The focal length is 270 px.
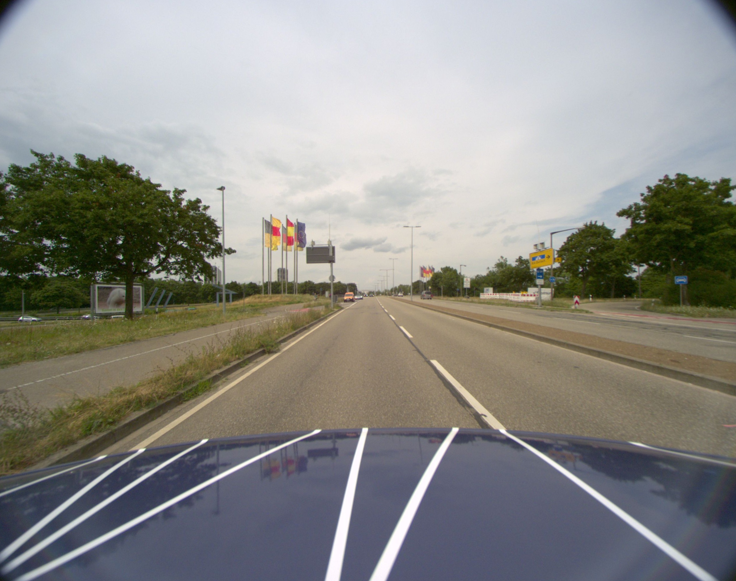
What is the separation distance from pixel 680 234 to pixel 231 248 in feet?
126

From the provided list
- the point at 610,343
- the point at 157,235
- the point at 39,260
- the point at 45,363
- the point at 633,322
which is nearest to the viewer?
the point at 45,363

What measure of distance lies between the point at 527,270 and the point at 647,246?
36.0 m

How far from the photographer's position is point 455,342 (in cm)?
837

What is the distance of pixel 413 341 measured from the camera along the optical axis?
8.83 meters

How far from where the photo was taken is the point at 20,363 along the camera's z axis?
5930 millimetres

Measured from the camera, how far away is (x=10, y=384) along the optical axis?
4.60m

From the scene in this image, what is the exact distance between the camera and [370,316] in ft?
58.5

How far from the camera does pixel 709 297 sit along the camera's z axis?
2439 cm

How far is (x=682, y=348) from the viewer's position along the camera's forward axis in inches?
282

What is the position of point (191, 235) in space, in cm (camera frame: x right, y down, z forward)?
(-1562, -483, 2343)

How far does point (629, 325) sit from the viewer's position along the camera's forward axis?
1206 centimetres

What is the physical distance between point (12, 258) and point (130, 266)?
623 centimetres

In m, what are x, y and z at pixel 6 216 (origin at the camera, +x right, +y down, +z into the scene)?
(-24.98, -5.09, 18.22)

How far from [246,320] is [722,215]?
34.6m

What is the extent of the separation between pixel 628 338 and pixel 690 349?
1633 mm

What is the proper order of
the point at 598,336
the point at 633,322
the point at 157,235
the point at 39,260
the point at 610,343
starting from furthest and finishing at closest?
the point at 39,260
the point at 157,235
the point at 633,322
the point at 598,336
the point at 610,343

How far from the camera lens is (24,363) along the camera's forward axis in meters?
5.91

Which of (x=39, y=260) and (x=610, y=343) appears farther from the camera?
(x=39, y=260)

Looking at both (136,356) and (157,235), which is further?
(157,235)

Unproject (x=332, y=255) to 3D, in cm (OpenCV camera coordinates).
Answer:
(-325, -310, 2397)

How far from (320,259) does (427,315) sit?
11.6m

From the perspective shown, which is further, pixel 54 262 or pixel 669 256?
pixel 669 256
